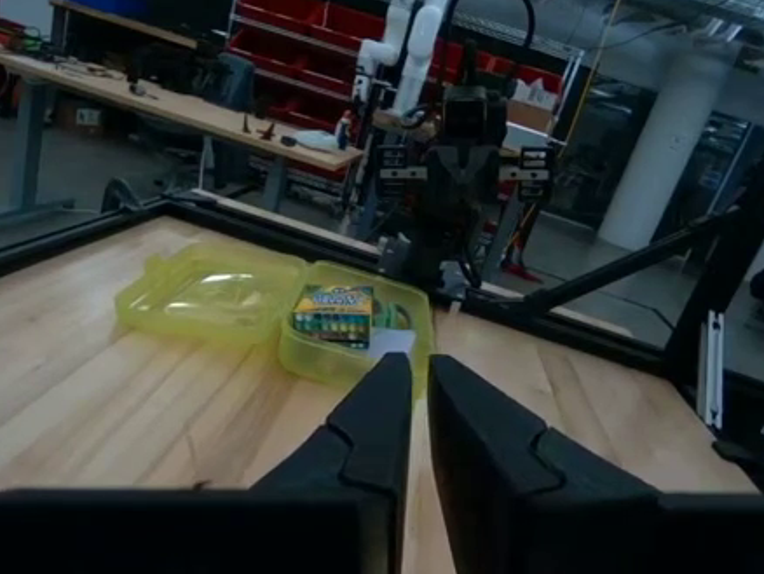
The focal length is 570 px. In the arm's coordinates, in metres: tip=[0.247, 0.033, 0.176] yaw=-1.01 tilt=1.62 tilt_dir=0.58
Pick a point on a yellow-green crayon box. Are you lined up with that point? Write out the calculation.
Yellow-green crayon box: pixel (332, 313)
Where the gripper would land if lowered vertically: below the image
Offset right in the image ~ -0.009 m
Offset up in the image ~ 0.410 m
Image right, in the arm's axes = (cos(yaw), sin(yaw)) = (cos(-1.01), sin(-1.01)) = (0.532, -0.847)
Image up, in the arm's axes = (-sin(yaw), cos(yaw)) = (0.847, 0.532)
Move = offset right * image right + offset up * image up = -0.009 * (0.532, -0.847) + 0.410 * (0.847, 0.532) = (0.342, 0.226) m
New position = tip + move = (0.247, 0.033) + (0.342, 0.226) = (0.589, 0.259) m
Length of the move = sqrt(0.342**2 + 0.226**2) = 0.410 m
Lined up (within 0.02 m)? 0.410 >= 0.02, so no
